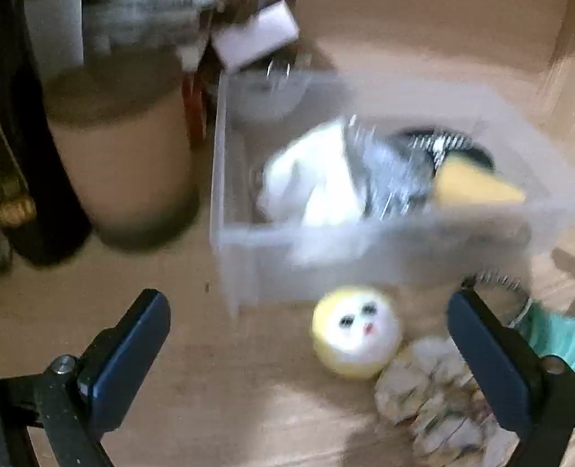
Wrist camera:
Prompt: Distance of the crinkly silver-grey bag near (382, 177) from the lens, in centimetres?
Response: About 19.8 centimetres

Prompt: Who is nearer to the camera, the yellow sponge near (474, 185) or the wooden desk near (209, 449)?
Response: The wooden desk

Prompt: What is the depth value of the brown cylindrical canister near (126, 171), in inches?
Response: About 6.7 inches

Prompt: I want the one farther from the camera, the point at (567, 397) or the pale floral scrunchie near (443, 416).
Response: The pale floral scrunchie near (443, 416)

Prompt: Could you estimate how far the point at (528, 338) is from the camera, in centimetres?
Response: About 16.6 centimetres

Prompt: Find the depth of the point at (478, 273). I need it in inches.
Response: About 8.5 inches

